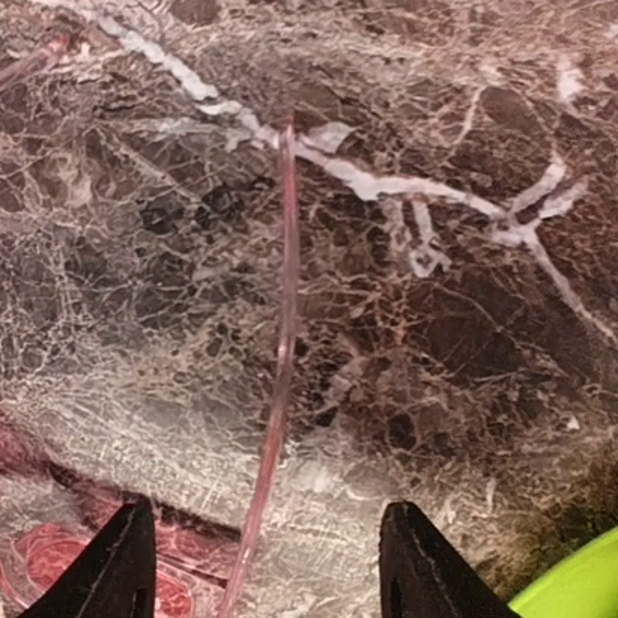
Lining up with the green bowl at <591, 590> — what's the left/right and up/down move for the gripper?
right: 101 mm, down: 54 mm

